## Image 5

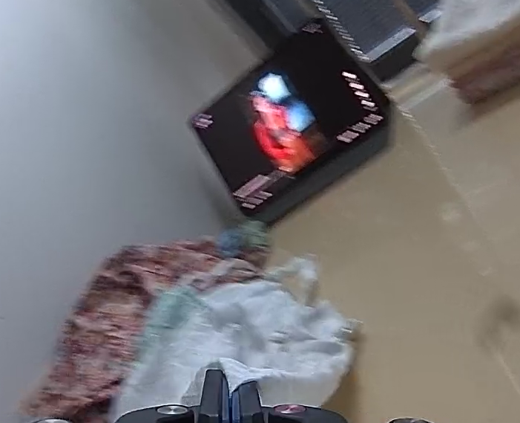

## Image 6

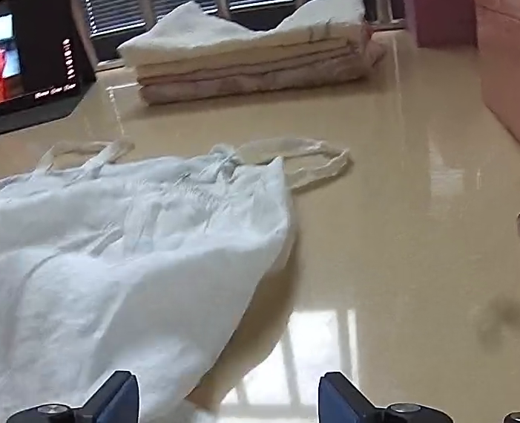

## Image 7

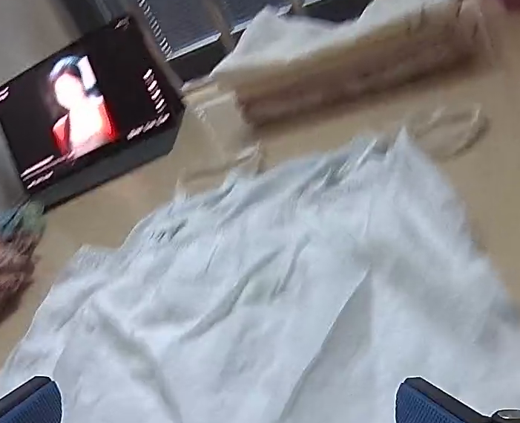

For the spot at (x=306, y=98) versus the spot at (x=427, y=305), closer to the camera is the spot at (x=427, y=305).
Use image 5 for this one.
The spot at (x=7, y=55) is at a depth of 76.2 cm.
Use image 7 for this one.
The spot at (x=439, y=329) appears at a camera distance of 25.9 cm.
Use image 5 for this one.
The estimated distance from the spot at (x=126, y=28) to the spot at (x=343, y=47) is 41.7 cm.
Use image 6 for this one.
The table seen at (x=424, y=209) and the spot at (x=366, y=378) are 14.4 cm apart.
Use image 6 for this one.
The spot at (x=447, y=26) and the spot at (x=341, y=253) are 51.6 cm apart.
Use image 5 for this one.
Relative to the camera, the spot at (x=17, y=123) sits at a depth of 73.3 cm.
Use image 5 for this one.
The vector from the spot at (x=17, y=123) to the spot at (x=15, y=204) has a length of 12.8 cm.
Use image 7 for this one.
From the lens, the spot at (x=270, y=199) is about 44.0 cm away.
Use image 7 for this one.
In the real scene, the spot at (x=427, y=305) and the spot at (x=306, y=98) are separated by 37.2 cm, point to point.
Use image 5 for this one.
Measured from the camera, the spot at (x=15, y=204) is 68.5 cm away.
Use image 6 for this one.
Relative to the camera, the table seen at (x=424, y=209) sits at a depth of 33.1 cm.
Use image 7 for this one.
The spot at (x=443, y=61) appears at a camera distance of 54.4 cm.
